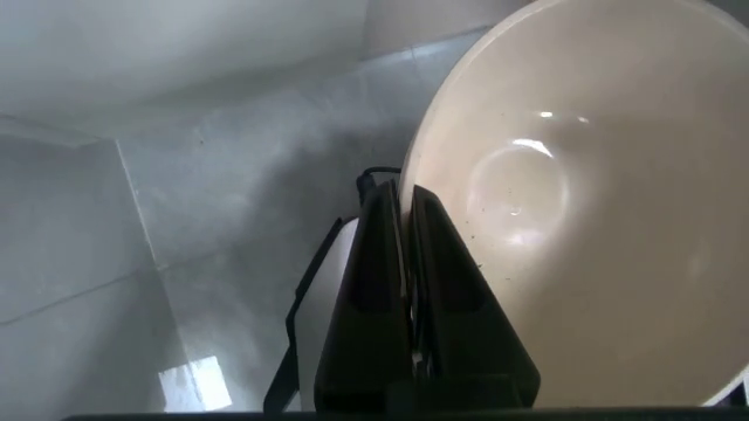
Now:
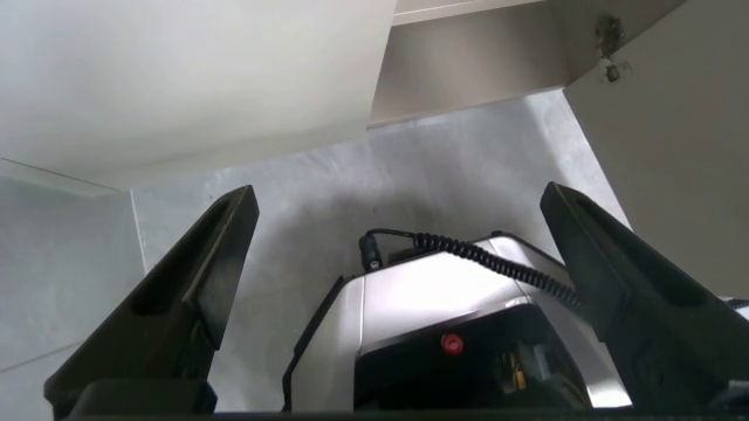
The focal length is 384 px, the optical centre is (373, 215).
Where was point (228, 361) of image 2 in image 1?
[233, 305]
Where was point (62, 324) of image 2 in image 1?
[60, 277]
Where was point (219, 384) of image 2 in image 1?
[227, 326]
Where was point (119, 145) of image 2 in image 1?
[88, 87]
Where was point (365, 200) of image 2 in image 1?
[362, 138]
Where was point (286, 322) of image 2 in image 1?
[288, 265]
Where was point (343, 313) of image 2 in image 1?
[342, 256]
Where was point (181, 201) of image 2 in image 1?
[170, 147]
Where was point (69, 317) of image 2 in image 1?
[67, 269]
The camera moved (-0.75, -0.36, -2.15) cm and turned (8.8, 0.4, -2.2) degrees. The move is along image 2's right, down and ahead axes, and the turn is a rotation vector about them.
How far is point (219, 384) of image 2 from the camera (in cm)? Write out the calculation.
In image 1: (227, 326)
Lens distortion: small
With the camera's turn undone = (227, 326) rotated by (-8.8, -0.4, 2.2) degrees = (210, 388)
Shift in x = 210 - 219 = -9 px, too small to triangulate
Depth ≈ 68.6 cm
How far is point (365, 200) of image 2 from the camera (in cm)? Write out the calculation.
In image 1: (362, 138)
Lens distortion: small
With the camera's turn undone = (362, 138) rotated by (-8.8, -0.4, 2.2) degrees = (361, 198)
Shift in x = 361 - 365 = -4 px, too small to triangulate
Depth ≈ 75.7 cm
